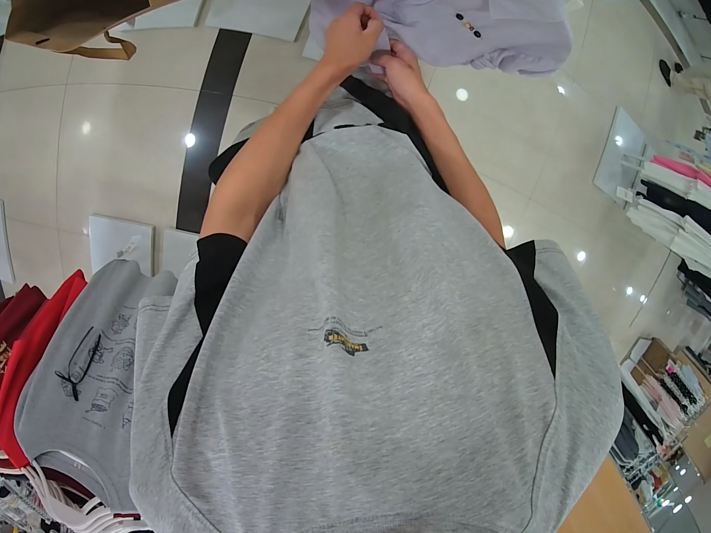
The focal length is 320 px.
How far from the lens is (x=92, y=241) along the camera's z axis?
1.231 metres

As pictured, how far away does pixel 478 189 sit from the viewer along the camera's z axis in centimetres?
41.5

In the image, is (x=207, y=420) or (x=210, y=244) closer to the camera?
(x=207, y=420)

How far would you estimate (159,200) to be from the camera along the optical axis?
1.240m

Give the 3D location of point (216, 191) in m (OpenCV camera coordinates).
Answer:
(-0.153, -0.084, 0.324)

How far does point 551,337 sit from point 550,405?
2.27 inches

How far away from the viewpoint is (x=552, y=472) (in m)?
0.147

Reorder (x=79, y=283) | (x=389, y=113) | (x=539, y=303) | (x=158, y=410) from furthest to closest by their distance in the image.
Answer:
1. (x=79, y=283)
2. (x=389, y=113)
3. (x=539, y=303)
4. (x=158, y=410)

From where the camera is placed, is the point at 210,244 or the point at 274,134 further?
the point at 274,134

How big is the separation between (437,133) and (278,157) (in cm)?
22.1

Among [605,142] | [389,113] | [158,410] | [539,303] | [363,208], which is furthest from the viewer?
[605,142]

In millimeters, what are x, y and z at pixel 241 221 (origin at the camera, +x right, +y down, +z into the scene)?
(-122, -49, 326)

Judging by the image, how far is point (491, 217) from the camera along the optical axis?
40.8cm

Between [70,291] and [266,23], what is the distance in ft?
3.890

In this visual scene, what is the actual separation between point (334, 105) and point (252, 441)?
1.483 ft

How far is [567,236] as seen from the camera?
68.97 inches

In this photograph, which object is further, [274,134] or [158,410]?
[274,134]

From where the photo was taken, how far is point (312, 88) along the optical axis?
35.7 cm

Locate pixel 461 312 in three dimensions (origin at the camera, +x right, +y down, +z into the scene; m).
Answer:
(0.074, 0.032, 0.214)

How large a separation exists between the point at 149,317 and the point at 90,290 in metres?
0.565

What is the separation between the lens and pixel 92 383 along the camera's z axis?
18.10 inches

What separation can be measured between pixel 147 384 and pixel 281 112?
322mm

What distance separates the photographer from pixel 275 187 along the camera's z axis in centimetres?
36.1
